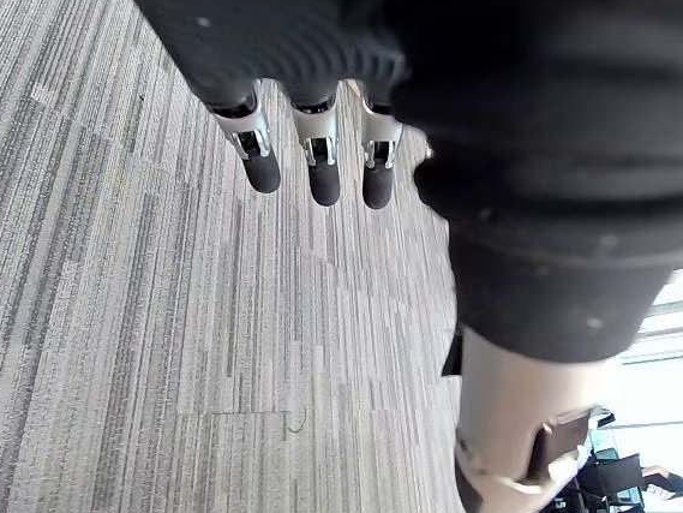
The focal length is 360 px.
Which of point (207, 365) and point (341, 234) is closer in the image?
point (207, 365)

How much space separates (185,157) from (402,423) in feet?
4.03

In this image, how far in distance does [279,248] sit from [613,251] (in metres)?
1.03

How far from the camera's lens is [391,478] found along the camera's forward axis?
1267mm

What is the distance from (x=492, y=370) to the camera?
0.06 metres

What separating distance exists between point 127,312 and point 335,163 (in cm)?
62.1

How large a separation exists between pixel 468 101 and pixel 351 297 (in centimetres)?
130.3

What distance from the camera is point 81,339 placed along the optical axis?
57.9 centimetres

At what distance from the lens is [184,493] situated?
0.65 m

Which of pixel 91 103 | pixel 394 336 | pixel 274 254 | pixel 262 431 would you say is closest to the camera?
pixel 91 103

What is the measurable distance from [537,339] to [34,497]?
2.202 ft

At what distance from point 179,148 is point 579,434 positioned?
3.010 feet

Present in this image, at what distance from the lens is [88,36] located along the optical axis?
28.53 inches

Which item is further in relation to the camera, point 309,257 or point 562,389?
point 309,257

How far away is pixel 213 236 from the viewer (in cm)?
85.2

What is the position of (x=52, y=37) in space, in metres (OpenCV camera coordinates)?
(-0.493, -0.373, 0.665)

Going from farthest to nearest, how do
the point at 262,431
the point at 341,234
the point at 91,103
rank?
the point at 341,234 > the point at 262,431 > the point at 91,103

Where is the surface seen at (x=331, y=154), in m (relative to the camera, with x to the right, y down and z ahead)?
(-0.004, -0.043, 0.154)

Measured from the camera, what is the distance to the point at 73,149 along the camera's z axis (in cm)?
64.7

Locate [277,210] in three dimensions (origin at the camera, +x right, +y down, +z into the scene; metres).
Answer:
(-0.185, -0.133, 1.092)

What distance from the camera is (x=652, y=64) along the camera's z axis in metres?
0.04

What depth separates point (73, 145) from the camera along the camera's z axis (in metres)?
0.65

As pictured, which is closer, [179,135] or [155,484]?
[155,484]
